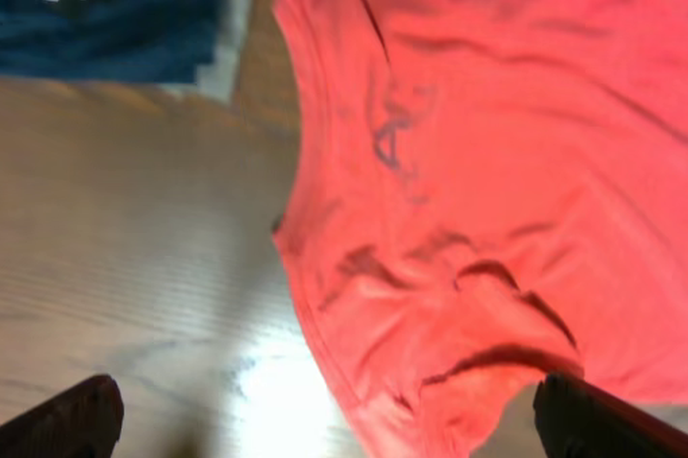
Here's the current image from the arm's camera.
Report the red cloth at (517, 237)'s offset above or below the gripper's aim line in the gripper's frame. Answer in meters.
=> In the gripper frame, the vertical correction needed to align with the red cloth at (517, 237) is 0.093 m down.
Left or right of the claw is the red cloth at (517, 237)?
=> Going by the photo, right.
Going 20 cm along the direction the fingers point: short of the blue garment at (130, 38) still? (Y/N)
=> Y.
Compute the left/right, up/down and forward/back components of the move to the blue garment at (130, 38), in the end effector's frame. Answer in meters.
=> Move 0.133 m to the left, 0.066 m up and 0.249 m forward.
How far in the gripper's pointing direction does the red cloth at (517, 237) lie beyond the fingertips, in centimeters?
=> 27.2 cm forward.
